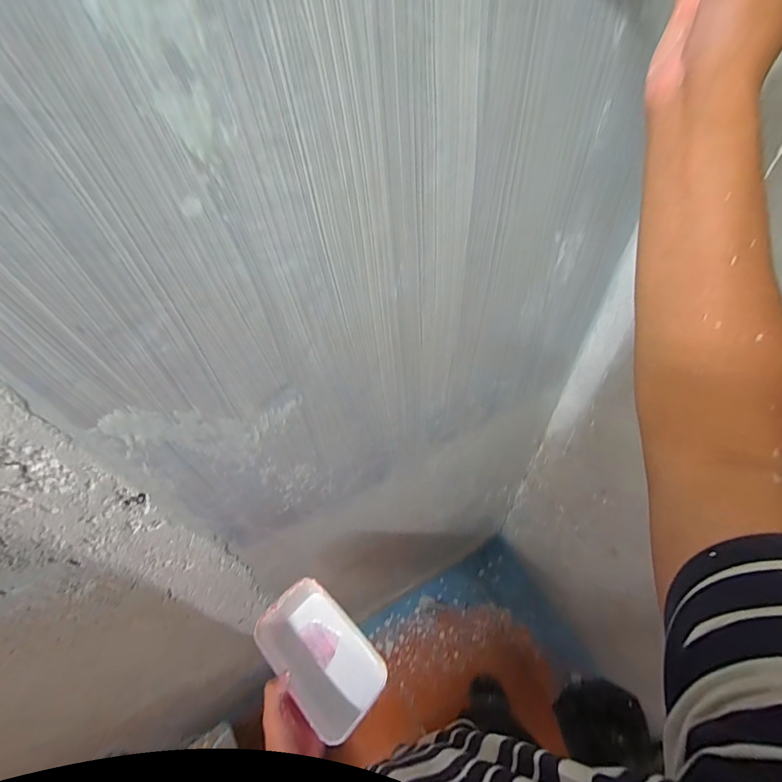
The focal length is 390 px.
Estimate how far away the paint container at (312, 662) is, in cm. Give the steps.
Opposite edges: (275, 601), (364, 717)
Real span ≈ 21.0 cm
Span in pixels = √((364 − 275)² + (717 − 601)²) = 146 px
Distance = focal length × real span ÷ span in pixels = 390 × 21.0 ÷ 146 = 56.1 cm
